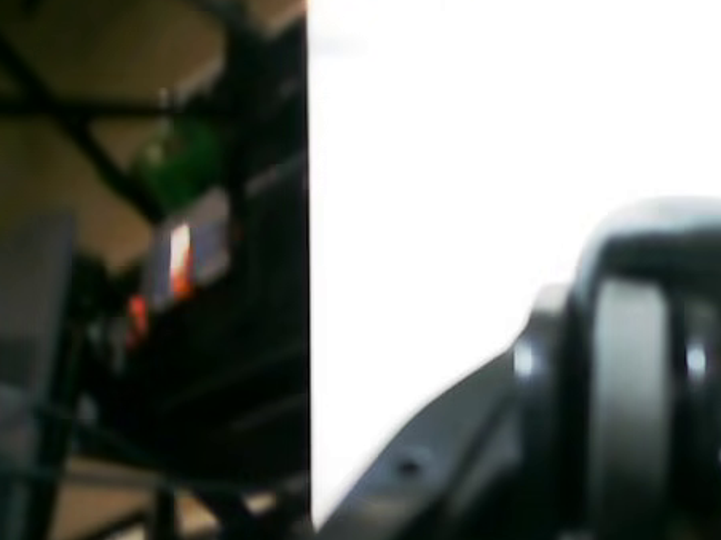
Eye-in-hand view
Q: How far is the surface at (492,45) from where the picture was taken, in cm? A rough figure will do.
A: About 57 cm.
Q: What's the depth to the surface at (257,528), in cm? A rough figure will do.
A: About 79 cm.
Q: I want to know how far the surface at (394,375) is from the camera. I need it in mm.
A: About 519 mm.
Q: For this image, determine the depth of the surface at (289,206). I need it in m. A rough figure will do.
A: About 1.08 m.
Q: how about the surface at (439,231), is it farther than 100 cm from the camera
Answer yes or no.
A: No.
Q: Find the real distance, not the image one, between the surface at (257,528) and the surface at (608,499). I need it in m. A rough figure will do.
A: About 0.74 m.
